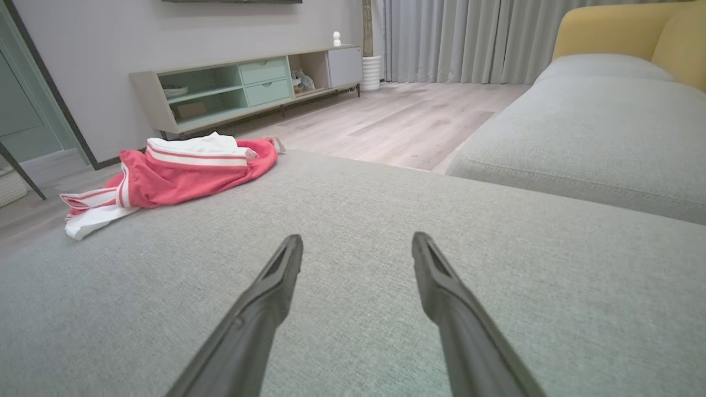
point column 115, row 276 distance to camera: 24.9 cm
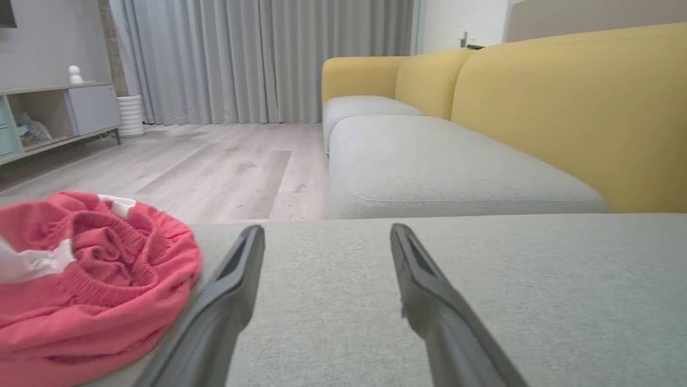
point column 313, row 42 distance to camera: 340.8 cm
